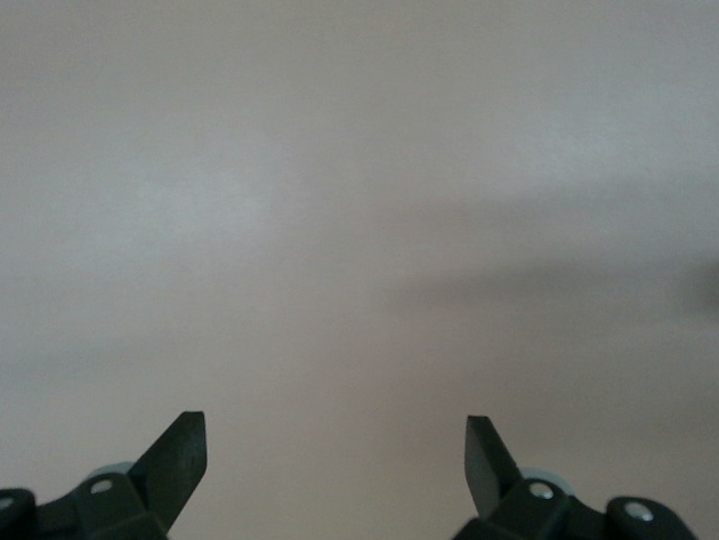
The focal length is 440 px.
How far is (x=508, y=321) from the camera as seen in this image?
1.779 feet

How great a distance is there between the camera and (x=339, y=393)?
0.552 m

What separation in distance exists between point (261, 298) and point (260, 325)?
0.112 feet

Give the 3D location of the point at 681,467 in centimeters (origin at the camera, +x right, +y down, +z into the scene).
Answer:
(42.3, 25.9, 56.9)

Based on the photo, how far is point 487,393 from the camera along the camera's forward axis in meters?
0.554

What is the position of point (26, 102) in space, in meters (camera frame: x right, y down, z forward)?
(-0.378, -0.191, 0.504)

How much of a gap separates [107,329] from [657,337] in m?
0.682

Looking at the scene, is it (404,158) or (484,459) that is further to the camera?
(404,158)

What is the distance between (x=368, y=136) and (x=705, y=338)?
19.34 inches

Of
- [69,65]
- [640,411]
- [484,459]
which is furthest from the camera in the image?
[640,411]

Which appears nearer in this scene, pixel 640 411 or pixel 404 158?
pixel 404 158

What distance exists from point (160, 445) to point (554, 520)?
0.103 meters

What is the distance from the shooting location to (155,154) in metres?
0.512

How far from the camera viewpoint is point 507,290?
1.763 ft

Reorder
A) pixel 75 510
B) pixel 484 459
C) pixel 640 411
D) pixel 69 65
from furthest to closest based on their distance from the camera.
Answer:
pixel 640 411 > pixel 69 65 > pixel 484 459 > pixel 75 510

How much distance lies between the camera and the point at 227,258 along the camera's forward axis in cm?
52.9

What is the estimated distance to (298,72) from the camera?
502mm

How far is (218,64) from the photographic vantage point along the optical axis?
1.641 ft

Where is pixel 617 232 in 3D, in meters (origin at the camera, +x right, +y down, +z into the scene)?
(0.313, -0.046, 0.529)

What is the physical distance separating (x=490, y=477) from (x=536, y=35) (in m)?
0.525

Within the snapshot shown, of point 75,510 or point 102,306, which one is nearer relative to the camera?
point 75,510

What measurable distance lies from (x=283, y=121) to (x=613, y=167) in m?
0.392

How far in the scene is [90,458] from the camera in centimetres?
56.1
